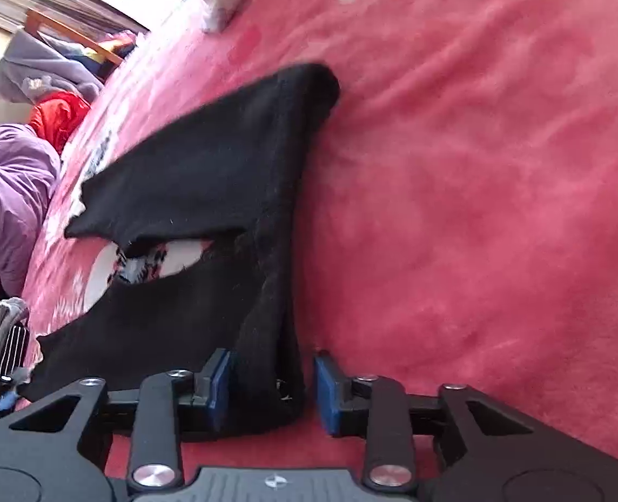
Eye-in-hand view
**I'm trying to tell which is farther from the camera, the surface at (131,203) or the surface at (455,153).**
surface at (131,203)

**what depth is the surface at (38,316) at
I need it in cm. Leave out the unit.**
52.9

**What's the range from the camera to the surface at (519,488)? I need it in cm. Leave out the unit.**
5.0

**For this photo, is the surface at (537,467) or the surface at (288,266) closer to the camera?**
surface at (537,467)

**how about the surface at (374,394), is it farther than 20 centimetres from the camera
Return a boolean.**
False

